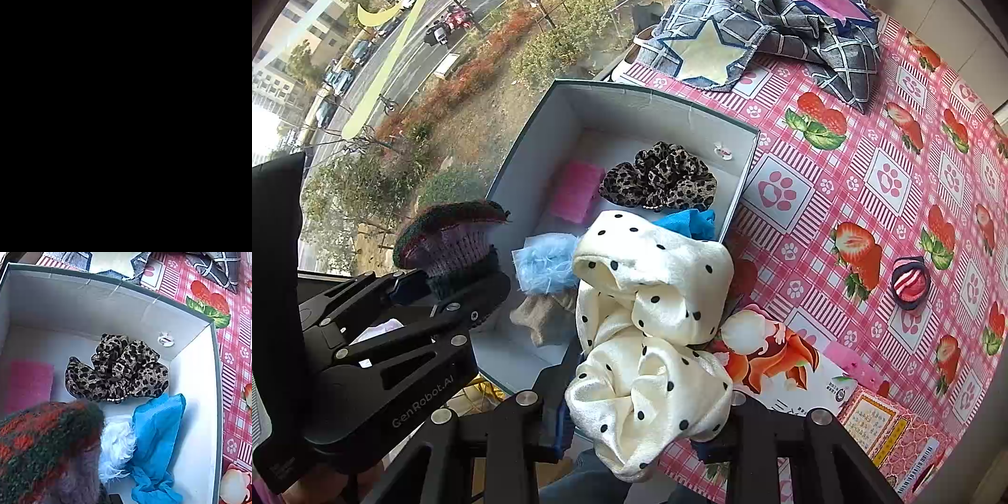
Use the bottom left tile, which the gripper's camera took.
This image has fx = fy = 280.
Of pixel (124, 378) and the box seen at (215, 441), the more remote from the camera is pixel (124, 378).
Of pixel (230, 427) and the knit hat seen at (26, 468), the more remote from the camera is pixel (230, 427).
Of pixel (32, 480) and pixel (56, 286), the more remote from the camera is pixel (56, 286).
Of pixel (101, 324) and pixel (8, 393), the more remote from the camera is pixel (101, 324).
